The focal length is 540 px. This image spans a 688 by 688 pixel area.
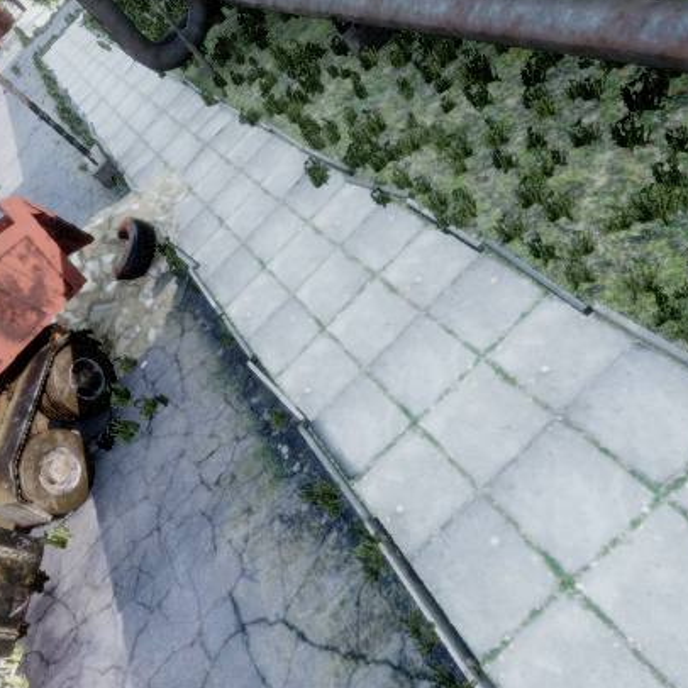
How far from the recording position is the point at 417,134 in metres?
8.05

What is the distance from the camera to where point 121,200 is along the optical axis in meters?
13.1

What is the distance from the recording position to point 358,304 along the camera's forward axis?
7.33m

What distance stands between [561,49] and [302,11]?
6.29 metres

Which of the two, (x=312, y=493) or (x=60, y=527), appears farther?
(x=60, y=527)

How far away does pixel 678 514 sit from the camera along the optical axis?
463cm

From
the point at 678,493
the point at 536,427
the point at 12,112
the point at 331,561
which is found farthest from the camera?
the point at 12,112

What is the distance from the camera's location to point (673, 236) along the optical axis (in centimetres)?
568

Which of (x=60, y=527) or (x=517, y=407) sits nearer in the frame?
(x=517, y=407)

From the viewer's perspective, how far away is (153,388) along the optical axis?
8737 millimetres

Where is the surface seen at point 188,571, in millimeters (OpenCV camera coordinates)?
(-1935, 2775, 6625)

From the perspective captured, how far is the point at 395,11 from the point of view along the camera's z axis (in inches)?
323

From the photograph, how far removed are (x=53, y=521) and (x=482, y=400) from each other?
22.7 feet

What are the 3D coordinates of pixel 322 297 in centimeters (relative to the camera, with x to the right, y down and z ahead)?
(-34, -68, 773)

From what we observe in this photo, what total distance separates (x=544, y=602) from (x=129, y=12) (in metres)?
26.9

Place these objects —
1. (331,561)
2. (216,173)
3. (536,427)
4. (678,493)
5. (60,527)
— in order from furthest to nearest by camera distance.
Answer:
(216,173) → (60,527) → (331,561) → (536,427) → (678,493)

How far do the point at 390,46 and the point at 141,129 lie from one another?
8.47 metres

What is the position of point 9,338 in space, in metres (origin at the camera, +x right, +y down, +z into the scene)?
(-4.91, -0.09, 7.37)

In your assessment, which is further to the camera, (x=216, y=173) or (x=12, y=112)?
(x=12, y=112)

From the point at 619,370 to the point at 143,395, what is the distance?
6.36 metres

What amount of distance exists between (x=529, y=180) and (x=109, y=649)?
773 cm

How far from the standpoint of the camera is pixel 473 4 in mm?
7034

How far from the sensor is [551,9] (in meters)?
6.21
